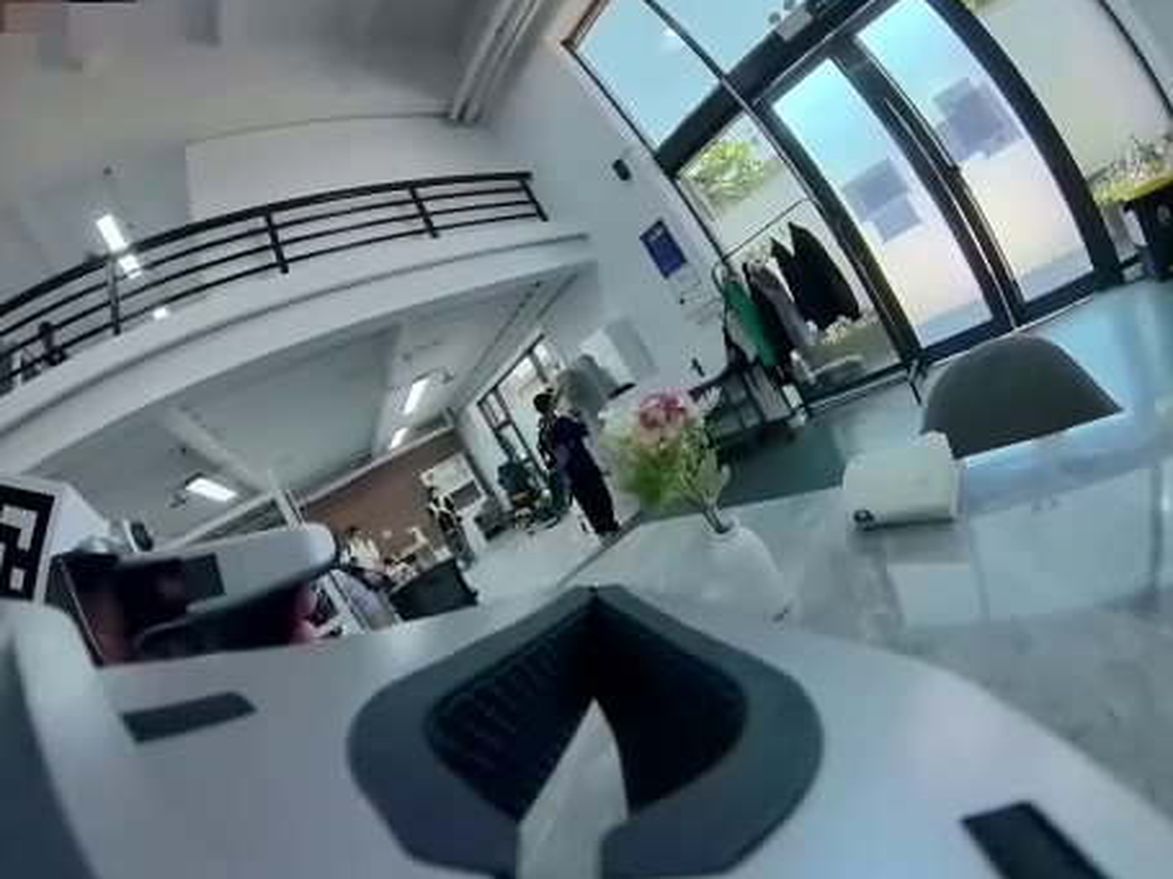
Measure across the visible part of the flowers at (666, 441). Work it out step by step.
Actual size: about 13.1 cm
Edges: (666, 393), (666, 506)
Apparent size = 506 - 393 = 113 px
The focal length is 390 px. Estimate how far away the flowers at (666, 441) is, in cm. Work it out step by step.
Depth = focal length * actual size / apparent size = 390 * 13.1 / 113 = 45.2 cm
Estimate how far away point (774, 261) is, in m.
2.79
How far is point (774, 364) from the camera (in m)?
2.75
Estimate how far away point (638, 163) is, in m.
3.15
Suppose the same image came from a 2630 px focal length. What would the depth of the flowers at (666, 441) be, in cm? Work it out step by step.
Depth = focal length * actual size / apparent size = 2630 * 13.1 / 113 = 304.9 cm
